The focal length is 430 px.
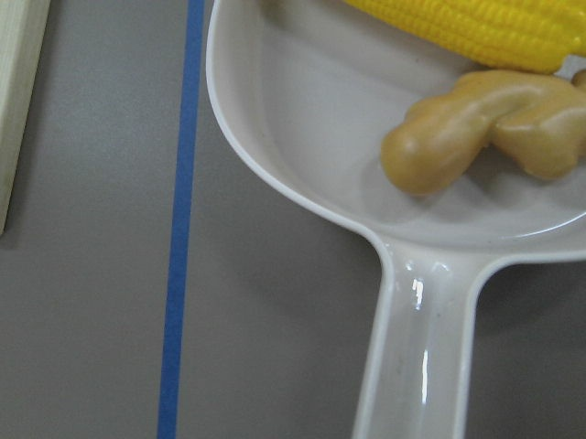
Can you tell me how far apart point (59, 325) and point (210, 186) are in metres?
0.112

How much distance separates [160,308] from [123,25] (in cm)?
17.1

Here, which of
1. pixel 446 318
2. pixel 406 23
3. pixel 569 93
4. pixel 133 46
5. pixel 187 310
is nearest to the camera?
pixel 446 318

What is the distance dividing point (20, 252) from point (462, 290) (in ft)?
0.766

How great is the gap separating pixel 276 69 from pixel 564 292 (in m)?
0.177

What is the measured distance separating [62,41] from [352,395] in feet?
0.866

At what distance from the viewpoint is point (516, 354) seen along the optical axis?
0.627 ft

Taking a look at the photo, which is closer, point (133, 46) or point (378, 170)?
point (378, 170)

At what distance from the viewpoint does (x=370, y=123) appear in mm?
217

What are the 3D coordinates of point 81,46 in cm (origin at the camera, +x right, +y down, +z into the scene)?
(-12.8, -10.7, 25.8)

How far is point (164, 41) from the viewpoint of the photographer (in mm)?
249

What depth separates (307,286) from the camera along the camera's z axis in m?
0.212

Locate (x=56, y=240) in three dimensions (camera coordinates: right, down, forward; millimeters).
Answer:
(-133, 11, 239)

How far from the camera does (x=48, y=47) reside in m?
0.262

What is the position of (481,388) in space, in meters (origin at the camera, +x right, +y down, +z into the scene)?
(0.084, 0.075, 0.191)

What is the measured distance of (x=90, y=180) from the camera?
24.2 centimetres

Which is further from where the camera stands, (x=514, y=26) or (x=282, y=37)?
(x=282, y=37)

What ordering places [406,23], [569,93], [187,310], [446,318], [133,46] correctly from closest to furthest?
[446,318]
[569,93]
[406,23]
[187,310]
[133,46]

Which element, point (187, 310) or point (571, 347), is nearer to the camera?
point (571, 347)

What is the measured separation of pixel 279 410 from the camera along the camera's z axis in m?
0.205

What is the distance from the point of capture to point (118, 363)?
0.727ft

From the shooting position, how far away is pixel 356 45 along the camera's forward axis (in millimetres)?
224

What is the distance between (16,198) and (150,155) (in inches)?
3.38
